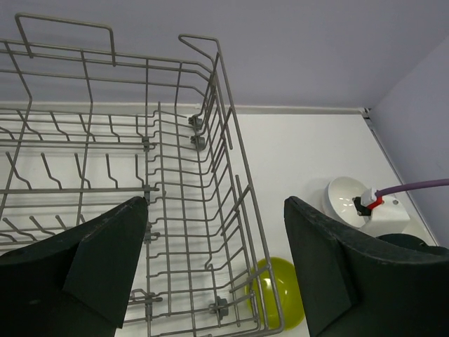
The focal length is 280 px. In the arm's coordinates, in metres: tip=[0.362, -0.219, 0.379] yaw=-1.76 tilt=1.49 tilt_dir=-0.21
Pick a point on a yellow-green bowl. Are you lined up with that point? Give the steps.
Yellow-green bowl: pixel (289, 293)
Spot straight below the gripper: (164, 302)
Error right in the image ≈ 0.214 m
Error up in the image ≈ 0.024 m
Image right, in the arm's axes = (cos(yaw), sin(yaw)) = (cos(-1.76), sin(-1.76)) = (-0.188, -0.982)
Image up, in the arm's axes = (-sin(yaw), cos(yaw)) = (0.982, -0.188)
Move = error right × image right + error up × image up = 0.214 × (-0.188, -0.982) + 0.024 × (0.982, -0.188) = (-0.017, -0.215) m
New position = tip + move = (0.362, -0.219) + (-0.017, -0.215) = (0.345, -0.434) m
Distance to move = √((-0.017)² + (-0.215)²) = 0.216 m
Lined up (within 0.02 m)? 0.216 ≥ 0.02, so no
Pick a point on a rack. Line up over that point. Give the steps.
Rack: pixel (75, 159)
Spot straight below the gripper: (164, 302)
Error right in the image ≈ -0.188 m
Error up in the image ≈ 0.227 m
Image right, in the arm's axes = (cos(yaw), sin(yaw)) = (cos(-1.76), sin(-1.76)) = (-0.188, -0.982)
Image up, in the arm's axes = (-sin(yaw), cos(yaw)) = (0.982, -0.188)
Move = error right × image right + error up × image up = -0.188 × (-0.188, -0.982) + 0.227 × (0.982, -0.188) = (0.258, 0.142) m
New position = tip + move = (0.362, -0.219) + (0.258, 0.142) = (0.620, -0.077) m
Distance to move = √(0.258² + 0.142²) = 0.294 m
Already lined up (within 0.02 m)? 0.294 ≥ 0.02, so no
